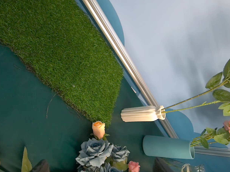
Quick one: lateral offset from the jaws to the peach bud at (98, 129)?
left 0.7 cm
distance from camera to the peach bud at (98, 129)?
41.3 cm
